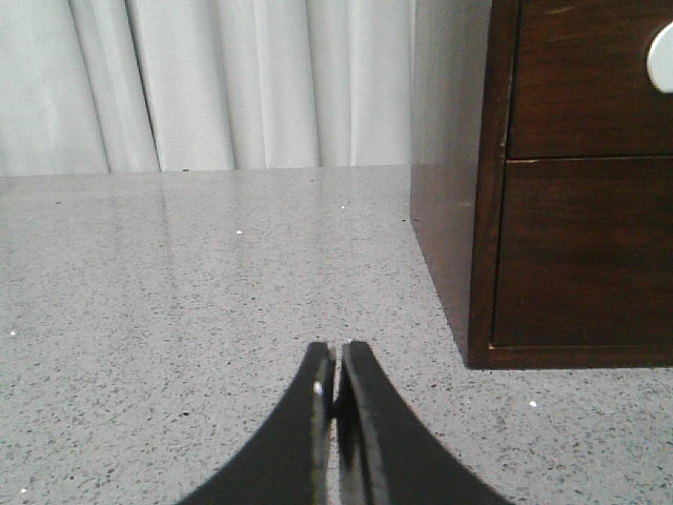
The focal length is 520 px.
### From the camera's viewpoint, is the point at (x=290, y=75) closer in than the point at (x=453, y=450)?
No.

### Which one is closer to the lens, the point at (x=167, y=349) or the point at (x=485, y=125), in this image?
The point at (x=485, y=125).

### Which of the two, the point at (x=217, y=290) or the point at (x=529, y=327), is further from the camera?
The point at (x=217, y=290).

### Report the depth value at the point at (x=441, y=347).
Approx. 30.7 centimetres.

